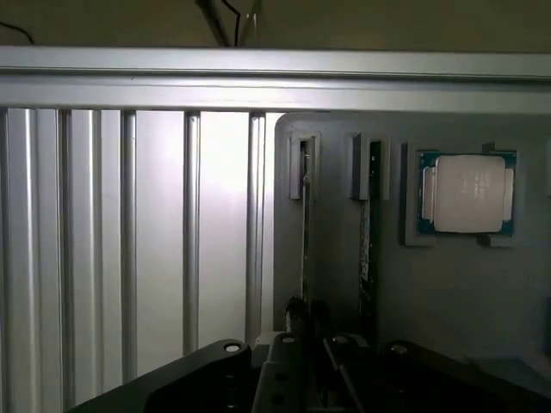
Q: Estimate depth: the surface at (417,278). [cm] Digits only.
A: 19.6
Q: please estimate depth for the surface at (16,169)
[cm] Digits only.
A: 20.9
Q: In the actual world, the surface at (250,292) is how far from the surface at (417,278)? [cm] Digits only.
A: 10.0
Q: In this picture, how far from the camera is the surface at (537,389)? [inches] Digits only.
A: 6.7
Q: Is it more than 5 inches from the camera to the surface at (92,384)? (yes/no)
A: Yes
